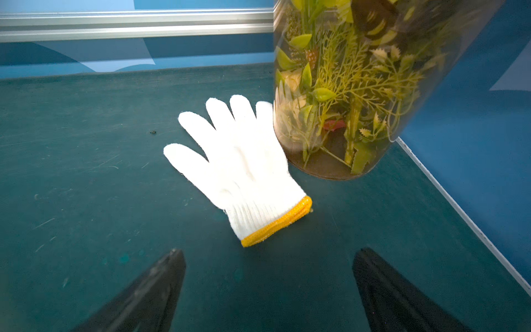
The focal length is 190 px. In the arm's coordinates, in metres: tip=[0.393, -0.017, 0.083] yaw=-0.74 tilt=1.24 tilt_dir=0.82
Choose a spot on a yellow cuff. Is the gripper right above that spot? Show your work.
Yellow cuff: pixel (299, 211)
Going straight down, the gripper lands at: (267, 300)
Gap right in the picture ~ 0.031 m
Gap up in the picture ~ 0.066 m
Picture right, in the arm's axes = (cos(yaw), sin(yaw)) = (cos(-0.74), sin(-0.74)) = (0.738, -0.674)
Picture up, in the arm's axes = (-sin(yaw), cos(yaw)) = (0.674, 0.738)
Move = gap right * picture right + gap up * picture up = 0.031 * (0.738, -0.674) + 0.066 * (0.674, 0.738) = (0.067, 0.028) m
New position = tip + move = (0.393, -0.017) + (0.067, 0.028) = (0.460, 0.011) m
Length of the move = sqrt(0.067**2 + 0.028**2) = 0.073 m
Lined up (within 0.02 m)? 0.073 >= 0.02, so no
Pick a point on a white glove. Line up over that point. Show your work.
White glove: pixel (244, 179)
Going straight down, the gripper lands at: (267, 300)
Gap right in the picture ~ -0.026 m
Gap up in the picture ~ 0.105 m
Picture right, in the arm's axes = (cos(yaw), sin(yaw)) = (cos(-0.74), sin(-0.74)) = (0.738, -0.674)
Picture up, in the arm's axes = (-sin(yaw), cos(yaw)) = (0.674, 0.738)
Move = gap right * picture right + gap up * picture up = -0.026 * (0.738, -0.674) + 0.105 * (0.674, 0.738) = (0.052, 0.095) m
New position = tip + move = (0.393, -0.017) + (0.052, 0.095) = (0.445, 0.078) m
Length of the move = sqrt(0.052**2 + 0.095**2) = 0.108 m
Lined up already (within 0.02 m)? 0.108 >= 0.02, so no
